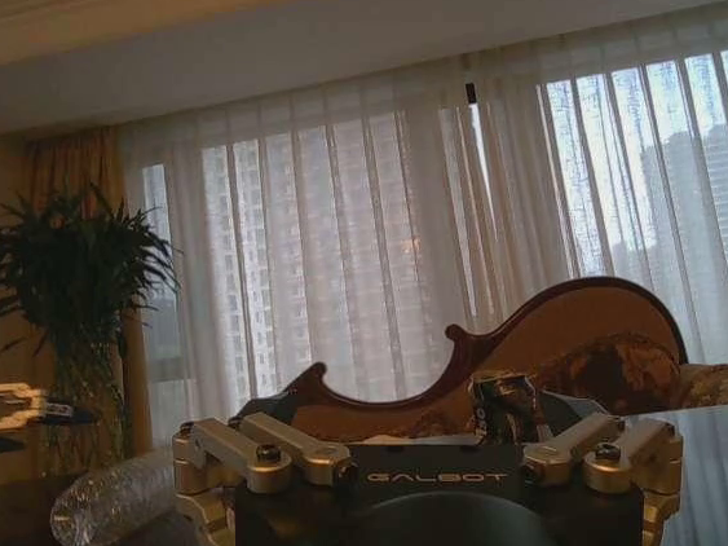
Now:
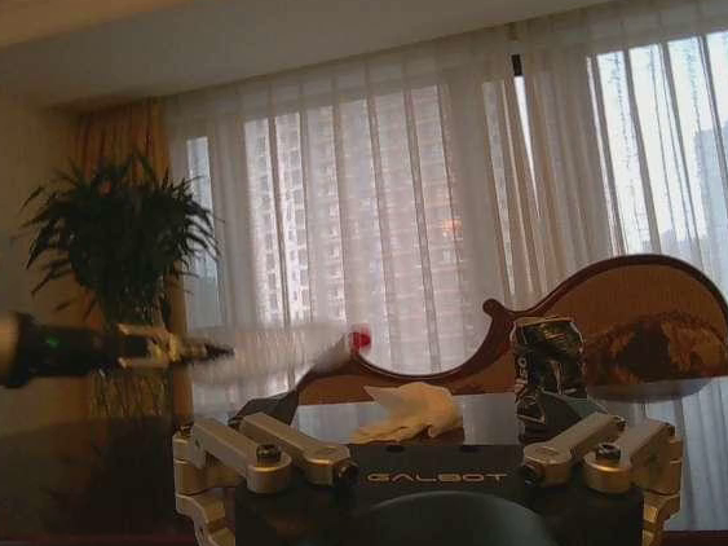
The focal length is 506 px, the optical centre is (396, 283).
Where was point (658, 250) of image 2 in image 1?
[611, 271]
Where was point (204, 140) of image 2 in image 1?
[161, 168]
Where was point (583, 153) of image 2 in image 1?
[537, 177]
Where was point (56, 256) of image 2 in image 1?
[4, 293]
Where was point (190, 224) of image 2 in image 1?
[148, 256]
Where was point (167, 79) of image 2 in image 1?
[121, 108]
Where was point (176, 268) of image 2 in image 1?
[133, 301]
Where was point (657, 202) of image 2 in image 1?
[608, 224]
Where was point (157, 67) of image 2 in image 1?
[110, 97]
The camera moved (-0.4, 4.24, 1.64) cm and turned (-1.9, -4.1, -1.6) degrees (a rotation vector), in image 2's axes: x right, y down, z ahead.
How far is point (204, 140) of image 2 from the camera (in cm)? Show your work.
Match in image 1: (161, 168)
Lens distortion: small
Corrected for the turn = (161, 168) rotated by (1.9, 4.1, 1.6) degrees = (205, 148)
Disparity in y = 148 − 140 = 8 px, too small to triangulate
Depth ≈ 288.6 cm
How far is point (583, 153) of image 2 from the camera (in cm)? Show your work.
Match in image 1: (537, 177)
Lens distortion: small
Corrected for the turn = (537, 177) rotated by (1.9, 4.1, 1.6) degrees = (581, 161)
Disparity in y = 161 − 153 = 8 px, too small to triangulate
Depth ≈ 249.4 cm
